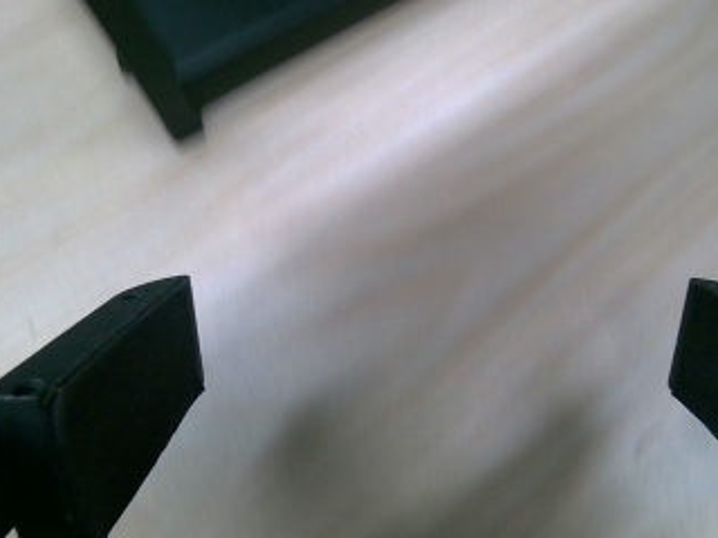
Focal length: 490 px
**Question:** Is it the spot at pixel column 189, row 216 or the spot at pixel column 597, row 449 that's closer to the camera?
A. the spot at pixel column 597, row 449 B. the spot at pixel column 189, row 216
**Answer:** A. the spot at pixel column 597, row 449

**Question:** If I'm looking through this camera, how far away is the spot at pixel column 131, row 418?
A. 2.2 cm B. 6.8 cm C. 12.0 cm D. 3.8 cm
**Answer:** B. 6.8 cm

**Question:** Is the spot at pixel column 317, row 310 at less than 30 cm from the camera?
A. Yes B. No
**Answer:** A. Yes

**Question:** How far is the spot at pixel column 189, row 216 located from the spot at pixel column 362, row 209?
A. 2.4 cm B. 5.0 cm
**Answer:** B. 5.0 cm

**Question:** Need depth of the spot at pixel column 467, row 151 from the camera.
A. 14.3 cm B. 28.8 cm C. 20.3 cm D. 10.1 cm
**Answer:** A. 14.3 cm

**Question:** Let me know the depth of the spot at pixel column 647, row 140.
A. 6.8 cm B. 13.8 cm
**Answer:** B. 13.8 cm

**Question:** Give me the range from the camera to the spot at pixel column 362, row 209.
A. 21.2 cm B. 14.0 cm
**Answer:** B. 14.0 cm

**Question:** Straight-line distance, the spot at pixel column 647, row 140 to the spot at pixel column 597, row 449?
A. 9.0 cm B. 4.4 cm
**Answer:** A. 9.0 cm

